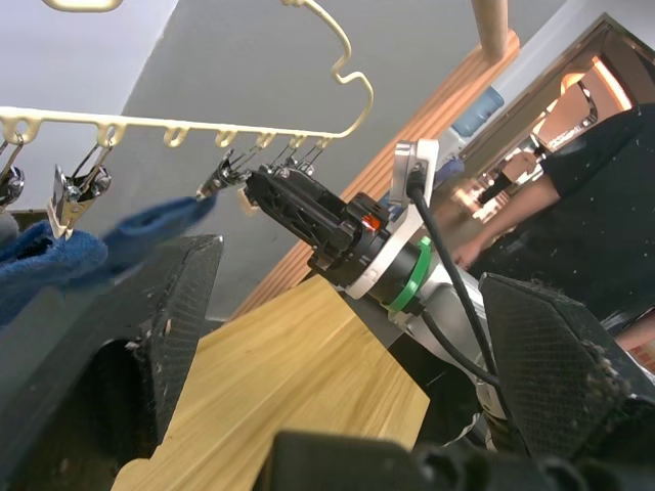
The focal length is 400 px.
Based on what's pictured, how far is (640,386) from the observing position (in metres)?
0.06

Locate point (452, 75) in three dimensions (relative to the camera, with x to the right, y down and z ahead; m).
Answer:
(0.174, -0.244, 0.565)

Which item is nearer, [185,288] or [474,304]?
[185,288]

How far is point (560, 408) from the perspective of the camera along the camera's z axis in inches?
2.94

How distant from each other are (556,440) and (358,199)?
208 mm

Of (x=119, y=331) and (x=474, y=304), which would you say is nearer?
(x=119, y=331)

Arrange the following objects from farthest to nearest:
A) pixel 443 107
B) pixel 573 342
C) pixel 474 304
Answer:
pixel 443 107
pixel 474 304
pixel 573 342

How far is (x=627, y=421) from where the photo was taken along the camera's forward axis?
6.2cm

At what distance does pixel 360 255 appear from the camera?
26.4cm

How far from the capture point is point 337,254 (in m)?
0.27

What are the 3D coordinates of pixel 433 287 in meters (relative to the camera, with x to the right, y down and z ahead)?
(0.071, 0.027, 0.275)

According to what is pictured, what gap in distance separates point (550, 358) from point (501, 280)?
28mm

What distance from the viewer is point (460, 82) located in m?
0.57

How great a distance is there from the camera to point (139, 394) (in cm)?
6.6

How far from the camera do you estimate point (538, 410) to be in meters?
0.08

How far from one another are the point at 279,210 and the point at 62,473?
0.712 ft

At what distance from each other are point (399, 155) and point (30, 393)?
0.21 metres
